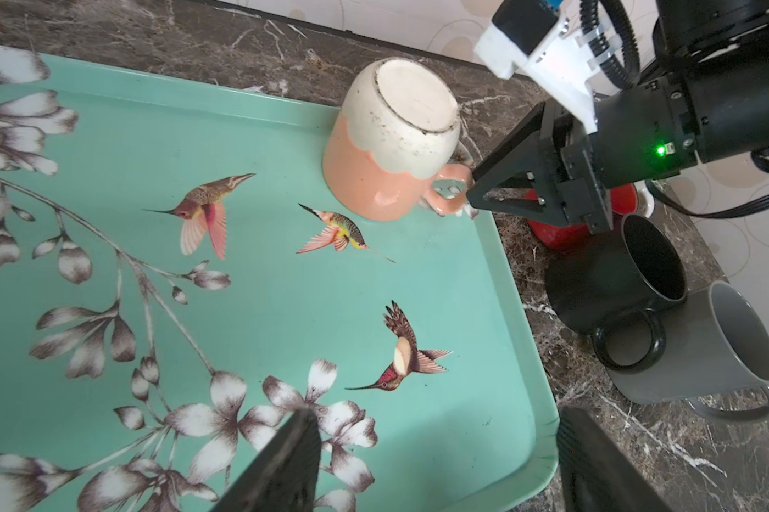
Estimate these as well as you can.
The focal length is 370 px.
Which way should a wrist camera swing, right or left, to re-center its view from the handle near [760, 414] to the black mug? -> left
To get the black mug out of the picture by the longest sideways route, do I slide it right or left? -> left
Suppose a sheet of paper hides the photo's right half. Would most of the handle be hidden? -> yes
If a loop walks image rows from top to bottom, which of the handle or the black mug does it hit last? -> the handle
